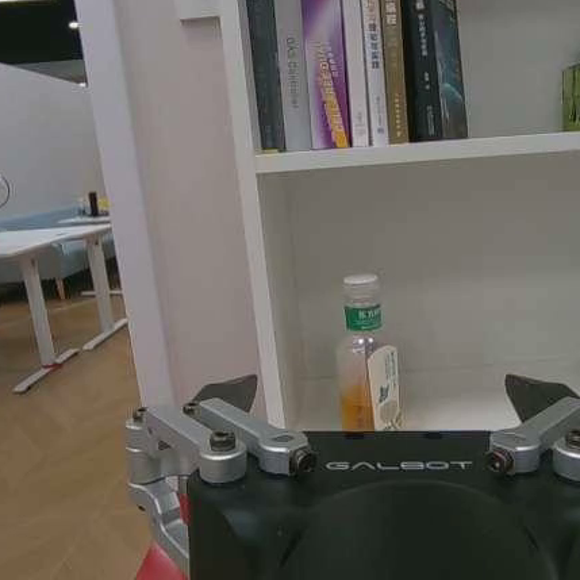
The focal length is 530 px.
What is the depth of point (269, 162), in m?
0.523
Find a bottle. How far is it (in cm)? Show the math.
Position in the image: (367, 360)
Endpoints: (337, 355), (395, 350)
Size in the image = sqrt((395 - 337)^2 + (355 - 350)^2) = 58 px
Real size: about 6.5 cm
Depth = focal length * real size / size in the image = 530 * 6.5 / 58 = 59.4 cm
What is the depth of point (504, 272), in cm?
79.4
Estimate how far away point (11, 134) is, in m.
4.673
